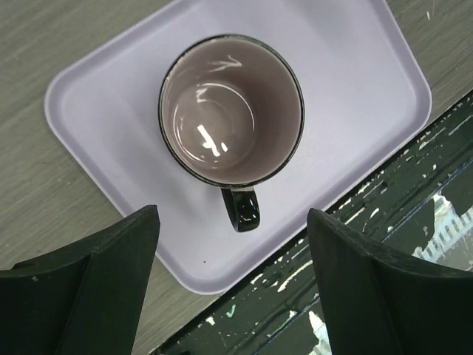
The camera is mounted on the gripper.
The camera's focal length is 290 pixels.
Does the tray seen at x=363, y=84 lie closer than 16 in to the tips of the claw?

Yes.

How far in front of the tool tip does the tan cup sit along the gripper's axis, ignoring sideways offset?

4.8 in.

